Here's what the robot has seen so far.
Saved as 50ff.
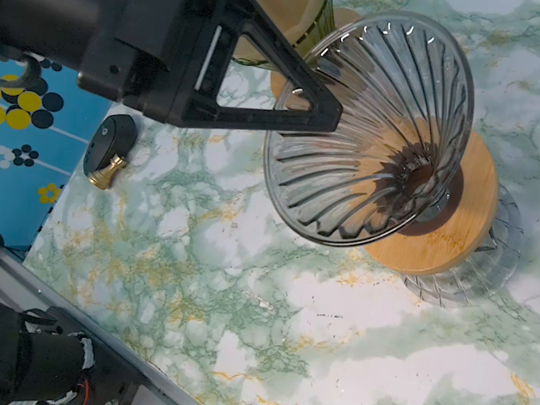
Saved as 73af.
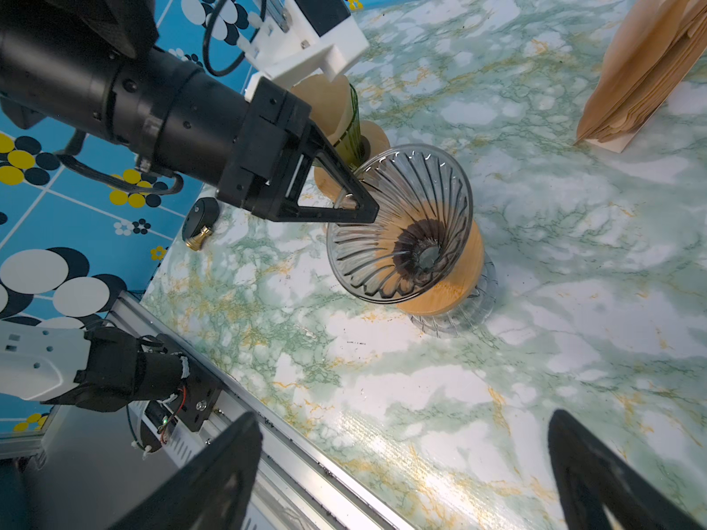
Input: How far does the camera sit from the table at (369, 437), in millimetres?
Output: 338 mm
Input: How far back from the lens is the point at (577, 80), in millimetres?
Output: 327 mm
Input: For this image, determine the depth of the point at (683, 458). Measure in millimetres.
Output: 191 mm
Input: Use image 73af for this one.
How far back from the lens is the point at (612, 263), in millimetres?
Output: 253 mm
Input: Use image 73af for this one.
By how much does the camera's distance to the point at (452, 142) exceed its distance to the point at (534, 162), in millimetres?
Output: 74 mm
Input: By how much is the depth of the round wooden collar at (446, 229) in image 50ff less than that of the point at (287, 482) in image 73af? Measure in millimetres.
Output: 154 mm
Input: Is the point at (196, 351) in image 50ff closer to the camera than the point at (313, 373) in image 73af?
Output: No
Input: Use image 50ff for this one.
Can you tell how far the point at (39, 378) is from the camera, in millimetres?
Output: 517 mm
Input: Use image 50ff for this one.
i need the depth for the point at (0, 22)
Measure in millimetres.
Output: 183 mm
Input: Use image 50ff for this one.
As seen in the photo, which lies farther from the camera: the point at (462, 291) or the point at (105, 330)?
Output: The point at (105, 330)
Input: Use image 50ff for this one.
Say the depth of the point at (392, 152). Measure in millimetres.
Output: 229 mm
